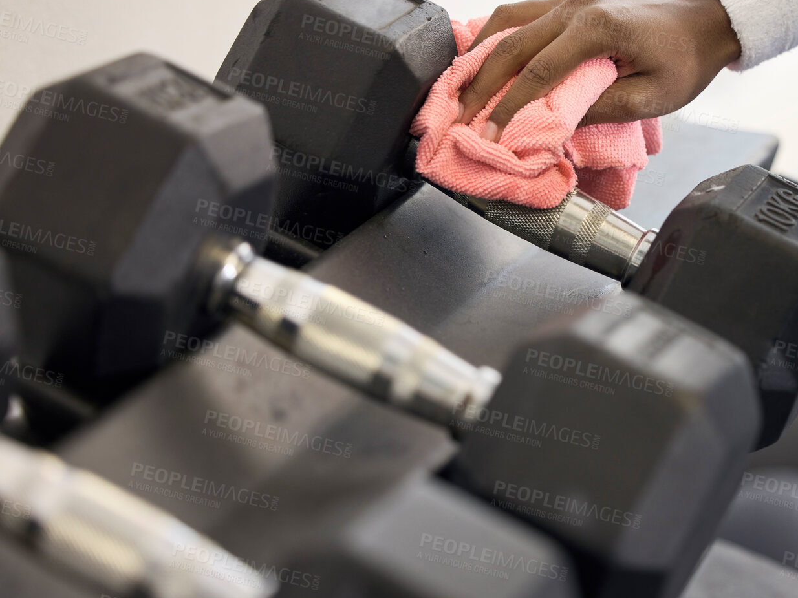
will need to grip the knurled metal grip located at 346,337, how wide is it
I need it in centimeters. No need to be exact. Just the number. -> 3
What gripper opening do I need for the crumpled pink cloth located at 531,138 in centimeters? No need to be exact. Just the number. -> 11
